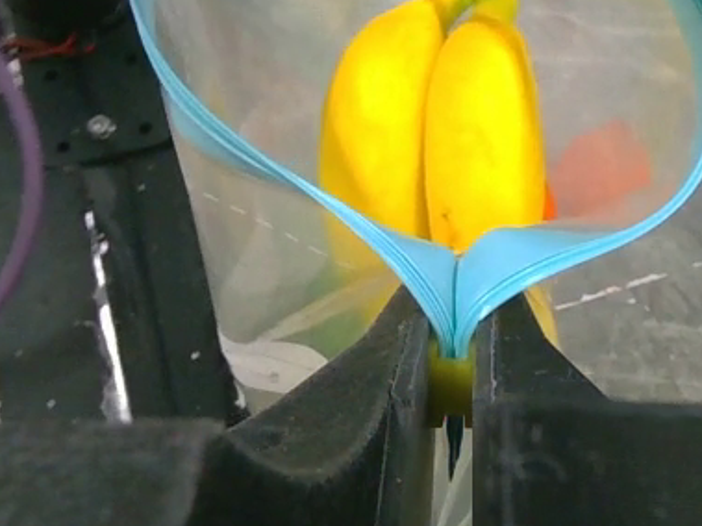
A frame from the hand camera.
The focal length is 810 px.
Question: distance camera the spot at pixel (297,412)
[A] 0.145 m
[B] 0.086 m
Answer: B

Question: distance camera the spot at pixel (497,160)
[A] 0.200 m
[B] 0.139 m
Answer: A

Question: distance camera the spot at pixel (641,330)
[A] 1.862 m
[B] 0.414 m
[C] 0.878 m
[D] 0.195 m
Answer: B

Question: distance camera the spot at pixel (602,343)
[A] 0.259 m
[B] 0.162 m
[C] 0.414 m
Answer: C

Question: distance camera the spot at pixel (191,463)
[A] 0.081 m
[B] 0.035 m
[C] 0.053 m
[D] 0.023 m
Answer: B

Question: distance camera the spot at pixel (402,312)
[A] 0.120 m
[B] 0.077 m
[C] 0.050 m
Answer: A

